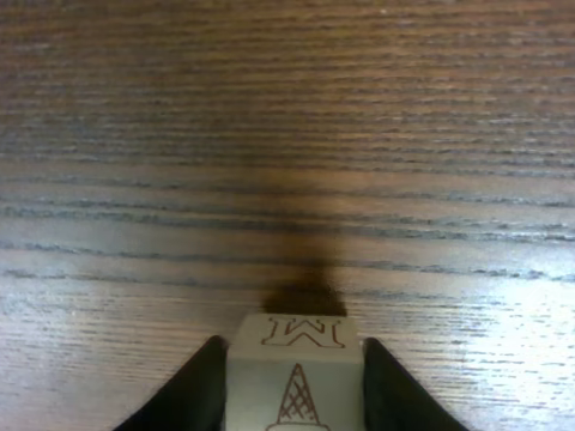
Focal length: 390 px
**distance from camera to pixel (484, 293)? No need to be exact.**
11 centimetres

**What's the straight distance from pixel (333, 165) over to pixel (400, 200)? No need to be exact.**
2 centimetres

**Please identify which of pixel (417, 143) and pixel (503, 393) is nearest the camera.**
Pixel (417, 143)

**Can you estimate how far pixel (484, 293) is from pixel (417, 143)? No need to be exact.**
5 centimetres

